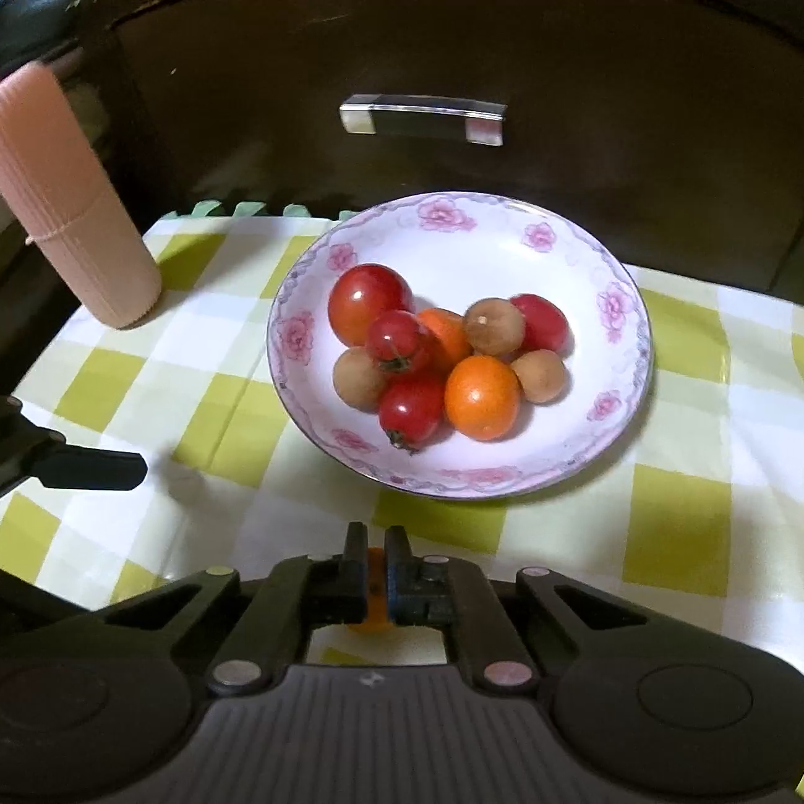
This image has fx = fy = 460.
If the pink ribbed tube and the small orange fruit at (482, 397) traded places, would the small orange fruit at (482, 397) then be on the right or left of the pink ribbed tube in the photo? left
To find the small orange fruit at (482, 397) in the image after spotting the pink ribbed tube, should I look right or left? right
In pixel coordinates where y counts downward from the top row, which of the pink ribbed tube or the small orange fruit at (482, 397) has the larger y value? the small orange fruit
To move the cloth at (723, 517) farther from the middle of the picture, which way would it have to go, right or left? right
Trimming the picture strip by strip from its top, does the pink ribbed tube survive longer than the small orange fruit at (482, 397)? no
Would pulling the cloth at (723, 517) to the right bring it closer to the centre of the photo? no
